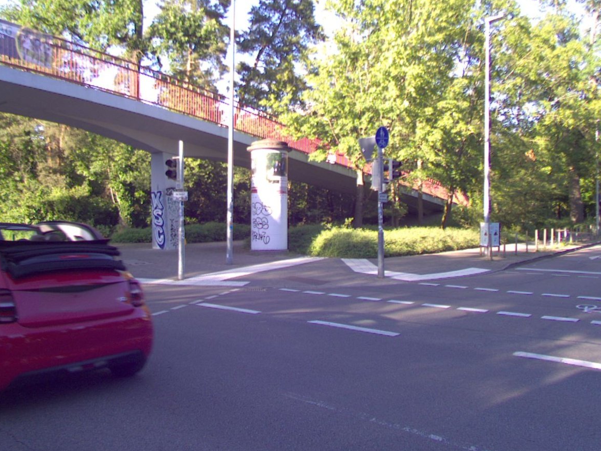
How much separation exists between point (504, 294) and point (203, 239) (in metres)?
16.8

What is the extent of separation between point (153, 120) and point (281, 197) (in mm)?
5398

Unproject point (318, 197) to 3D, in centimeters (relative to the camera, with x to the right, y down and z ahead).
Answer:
(142, -226, 4209)

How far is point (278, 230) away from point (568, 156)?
1155 inches

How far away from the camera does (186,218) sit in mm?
30582

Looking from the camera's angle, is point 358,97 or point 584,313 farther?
point 358,97

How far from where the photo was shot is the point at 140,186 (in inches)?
1101

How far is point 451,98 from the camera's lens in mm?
19274

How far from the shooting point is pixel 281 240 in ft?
61.3

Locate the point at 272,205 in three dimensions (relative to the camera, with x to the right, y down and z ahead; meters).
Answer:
(-1.03, -0.71, 18.46)

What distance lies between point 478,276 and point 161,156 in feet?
40.7

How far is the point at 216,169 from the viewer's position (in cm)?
3502

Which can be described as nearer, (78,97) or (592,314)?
(592,314)

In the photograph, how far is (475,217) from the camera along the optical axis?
37.8m

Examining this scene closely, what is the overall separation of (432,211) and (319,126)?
68.6ft

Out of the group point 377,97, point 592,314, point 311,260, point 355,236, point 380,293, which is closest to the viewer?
point 592,314

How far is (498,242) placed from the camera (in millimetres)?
19760

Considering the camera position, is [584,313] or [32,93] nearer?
[584,313]

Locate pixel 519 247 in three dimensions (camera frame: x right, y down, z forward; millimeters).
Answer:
(10312, 972, 25536)

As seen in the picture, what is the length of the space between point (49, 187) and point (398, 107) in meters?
19.9

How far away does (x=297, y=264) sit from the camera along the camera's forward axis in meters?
16.5

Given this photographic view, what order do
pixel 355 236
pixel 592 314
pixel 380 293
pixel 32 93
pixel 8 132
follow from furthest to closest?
pixel 8 132 > pixel 355 236 > pixel 32 93 > pixel 380 293 > pixel 592 314

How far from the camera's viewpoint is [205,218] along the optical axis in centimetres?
3226
